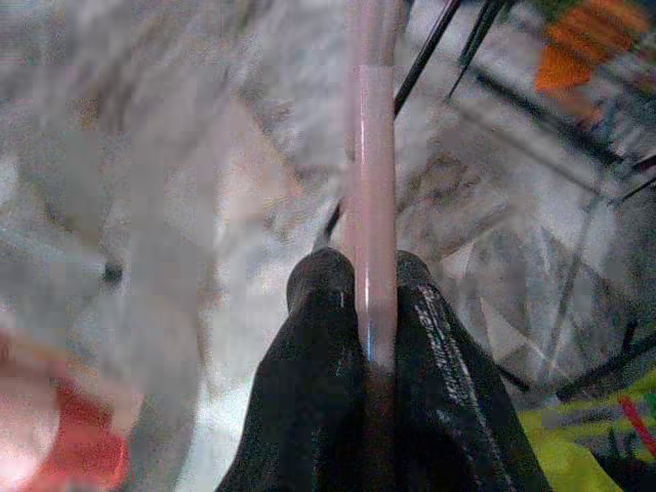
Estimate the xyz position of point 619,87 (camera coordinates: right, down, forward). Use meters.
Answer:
(0.754, -0.391, 1.064)

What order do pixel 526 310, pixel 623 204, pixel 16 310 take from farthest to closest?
pixel 623 204 > pixel 526 310 > pixel 16 310

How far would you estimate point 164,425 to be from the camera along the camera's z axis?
0.691 metres

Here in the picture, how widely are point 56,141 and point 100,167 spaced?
114 mm

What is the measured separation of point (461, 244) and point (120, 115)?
826mm

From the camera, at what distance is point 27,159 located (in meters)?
0.867

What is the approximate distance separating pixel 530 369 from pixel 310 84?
843 millimetres

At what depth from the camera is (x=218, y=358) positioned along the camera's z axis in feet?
2.465

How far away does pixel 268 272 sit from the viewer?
0.835 m

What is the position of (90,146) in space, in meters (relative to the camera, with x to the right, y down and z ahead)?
(-0.510, -0.204, 0.900)

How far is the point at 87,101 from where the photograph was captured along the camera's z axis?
943mm

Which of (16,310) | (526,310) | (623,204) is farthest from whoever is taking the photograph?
(623,204)

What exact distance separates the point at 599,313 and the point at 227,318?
793 millimetres

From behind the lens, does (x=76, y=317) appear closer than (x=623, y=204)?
Yes

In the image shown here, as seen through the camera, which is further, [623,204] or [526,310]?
[623,204]

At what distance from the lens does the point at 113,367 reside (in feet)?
2.352

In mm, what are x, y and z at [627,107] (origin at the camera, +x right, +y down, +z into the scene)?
(786, -346, 1080)

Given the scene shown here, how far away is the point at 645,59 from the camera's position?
102.5 cm

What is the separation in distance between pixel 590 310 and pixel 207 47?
3.665 feet

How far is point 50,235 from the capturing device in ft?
2.639

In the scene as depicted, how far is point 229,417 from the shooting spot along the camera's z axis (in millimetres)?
712

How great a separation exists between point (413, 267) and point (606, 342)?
100.5 cm
